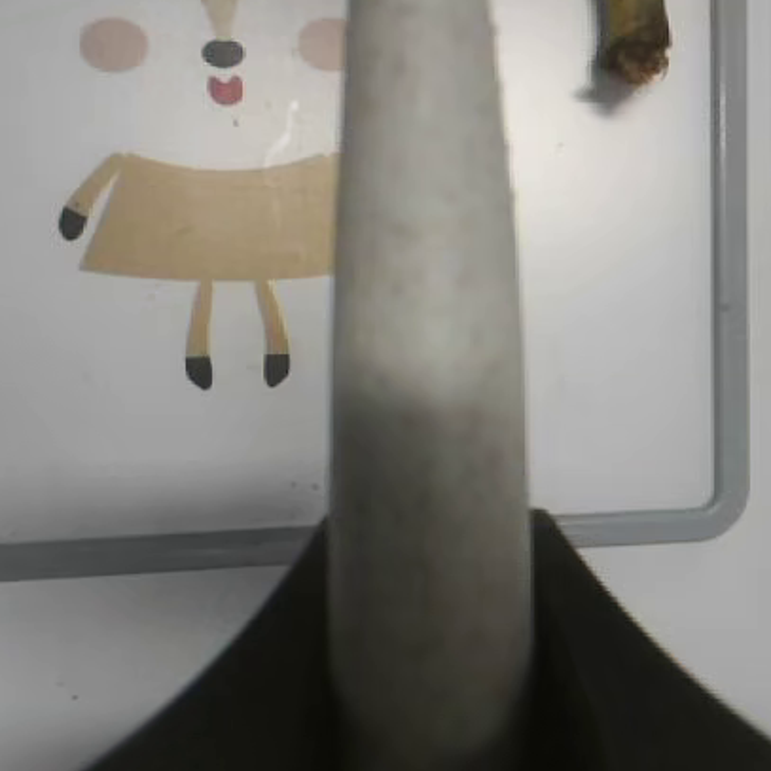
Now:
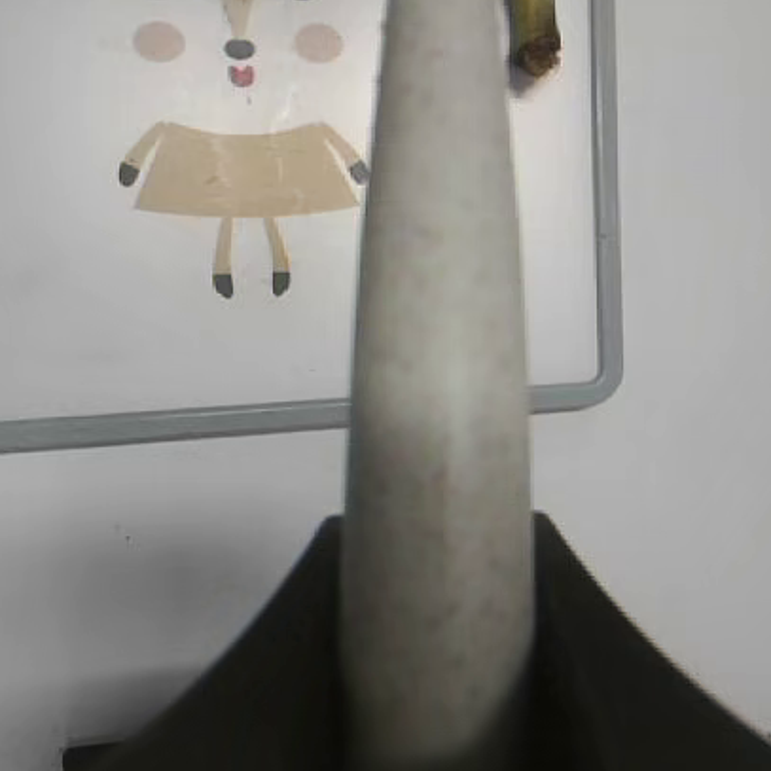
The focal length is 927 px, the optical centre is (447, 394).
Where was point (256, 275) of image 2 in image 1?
[243, 359]
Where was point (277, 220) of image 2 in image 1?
[272, 285]
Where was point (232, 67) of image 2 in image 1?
[212, 78]
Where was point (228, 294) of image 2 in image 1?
[205, 384]
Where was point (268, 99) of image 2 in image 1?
[260, 121]
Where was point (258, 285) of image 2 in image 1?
[246, 371]
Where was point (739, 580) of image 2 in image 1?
out of view
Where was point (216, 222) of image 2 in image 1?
[191, 288]
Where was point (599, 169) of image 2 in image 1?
[722, 213]
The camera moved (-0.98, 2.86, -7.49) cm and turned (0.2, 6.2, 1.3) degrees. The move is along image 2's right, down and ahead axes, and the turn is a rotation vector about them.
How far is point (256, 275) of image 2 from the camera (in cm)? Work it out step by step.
In image 1: (243, 359)
Lens distortion: small
Without the rotation = (243, 359) rotated by (-0.2, -6.2, -1.3) degrees = (134, 367)
Disparity in x = 134 - 256 = -122 px
Pixels from centre = 134 - 447 = -313 px
Depth = (focal length * move right - pixels from centre * move ahead) / disparity = (927 * (-0.98) - (-313) * (-7.49)) / (-122) = (-908.46 - 2344.37) / (-122) = -3252.83 / (-122) = 26.7 cm
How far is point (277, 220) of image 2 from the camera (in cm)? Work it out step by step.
In image 1: (272, 285)
Lens distortion: small
Without the rotation = (272, 285) rotated by (-0.2, -6.2, -1.3) degrees = (163, 291)
Disparity in x = 163 - 277 = -114 px
Pixels from centre = 163 - 447 = -284 px
Depth = (focal length * move right - pixels from centre * move ahead) / disparity = (927 * (-0.98) - (-284) * (-7.49)) / (-114) = (-908.46 - 2127.16) / (-114) = -3035.62 / (-114) = 26.6 cm
